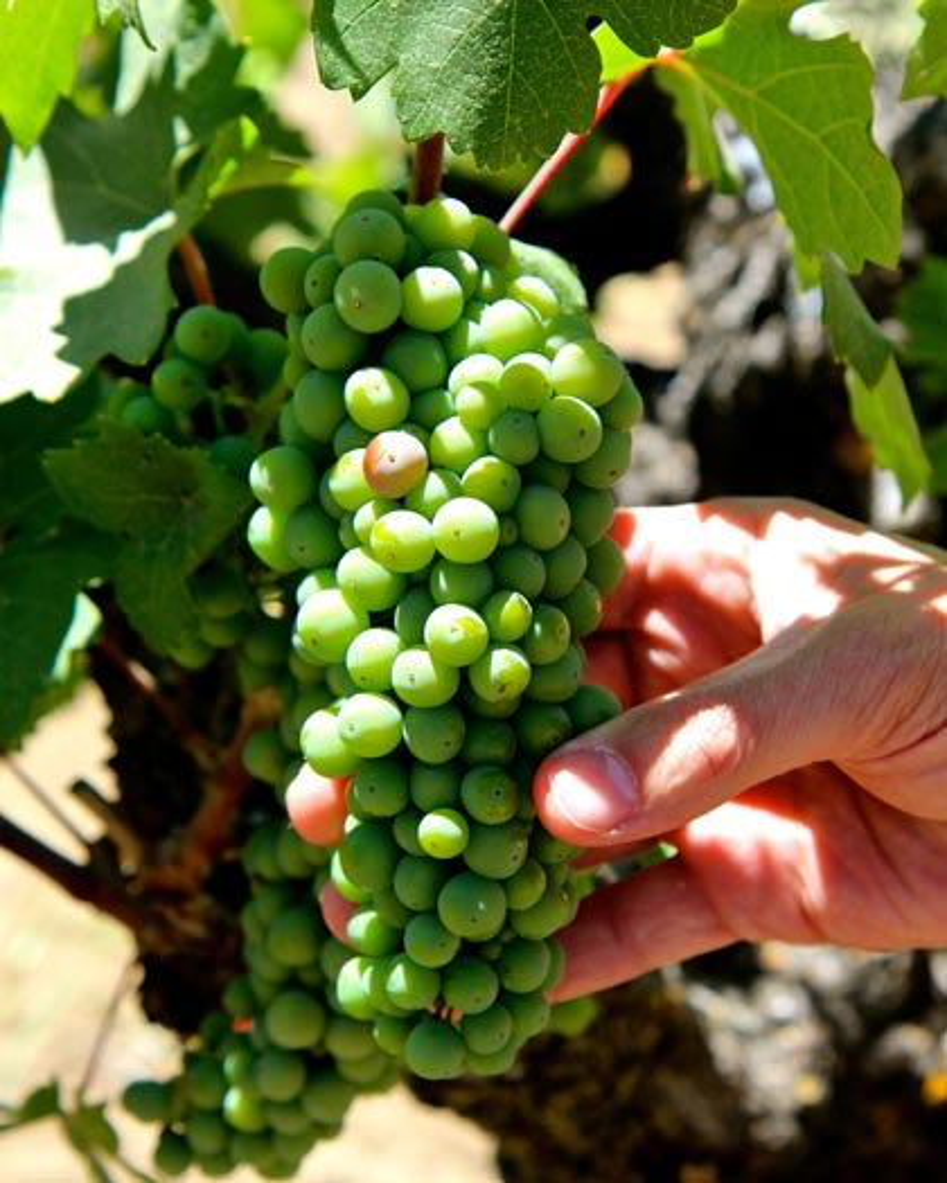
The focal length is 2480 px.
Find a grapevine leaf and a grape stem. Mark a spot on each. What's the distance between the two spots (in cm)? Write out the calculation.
Grapevine leaf: pixel (875, 384), depth ≈ 47.9 cm
Grape stem: pixel (576, 143), depth ≈ 48.0 cm
Difference across the image ≈ 7.5 cm
Depth difference = 48.0 - 47.9 = 0.1 cm
Straight-line distance = √(difference across the image² + depth difference²) = √(7.5² + 0.1²) = 7.5 cm
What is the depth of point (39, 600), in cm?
50.6
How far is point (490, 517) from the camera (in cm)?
41.2
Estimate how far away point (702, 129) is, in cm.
51.8
